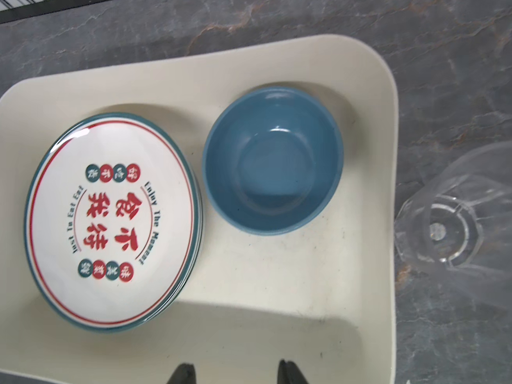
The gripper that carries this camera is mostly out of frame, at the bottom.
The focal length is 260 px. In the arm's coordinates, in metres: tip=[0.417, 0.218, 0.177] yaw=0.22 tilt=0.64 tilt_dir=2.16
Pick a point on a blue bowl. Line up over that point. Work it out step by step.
Blue bowl: pixel (272, 161)
Spot straight below the gripper: (276, 303)
Gap right in the picture ≈ 0.000 m
Gap up in the picture ≈ 0.126 m
Picture right, in the arm's axes = (cos(yaw), sin(yaw)) = (cos(0.22), sin(0.22)) = (0.976, 0.218)
Picture up, in the arm's axes = (-sin(yaw), cos(yaw)) = (-0.218, 0.976)
Move = gap right × picture right + gap up × picture up = 0.000 × (0.976, 0.218) + 0.126 × (-0.218, 0.976) = (-0.027, 0.123) m
Goal = tip + move = (0.417, 0.218) + (-0.027, 0.123) = (0.390, 0.341) m
Length of the move = √((-0.027)² + 0.123²) = 0.126 m
Lined up already (within 0.02 m)? 0.126 ≥ 0.02, so no
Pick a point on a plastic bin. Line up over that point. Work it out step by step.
Plastic bin: pixel (274, 337)
Spot straight below the gripper: (276, 303)
Gap right in the picture ≈ -0.002 m
Gap up in the picture ≈ -0.029 m
Picture right, in the arm's axes = (cos(yaw), sin(yaw)) = (cos(0.22), sin(0.22)) = (0.976, 0.218)
Picture up, in the arm's axes = (-sin(yaw), cos(yaw)) = (-0.218, 0.976)
Move = gap right × picture right + gap up × picture up = -0.002 × (0.976, 0.218) + (-0.029) × (-0.218, 0.976) = (0.004, -0.029) m
Goal = tip + move = (0.417, 0.218) + (0.004, -0.029) = (0.421, 0.189) m
Length of the move = √(0.004² + (-0.029)²) = 0.029 m
Lined up already (within 0.02 m)? 0.029 ≥ 0.02, so no
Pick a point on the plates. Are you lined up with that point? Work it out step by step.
Plates: pixel (112, 220)
Spot straight below the gripper: (276, 303)
Gap right in the picture ≈ -0.165 m
Gap up in the picture ≈ 0.078 m
Picture right, in the arm's axes = (cos(yaw), sin(yaw)) = (cos(0.22), sin(0.22)) = (0.976, 0.218)
Picture up, in the arm's axes = (-sin(yaw), cos(yaw)) = (-0.218, 0.976)
Move = gap right × picture right + gap up × picture up = -0.165 × (0.976, 0.218) + 0.078 × (-0.218, 0.976) = (-0.178, 0.040) m
Goal = tip + move = (0.417, 0.218) + (-0.178, 0.040) = (0.239, 0.258) m
Length of the move = √((-0.178)² + 0.040²) = 0.182 m
Lined up (within 0.02 m)? 0.182 ≥ 0.02, so no
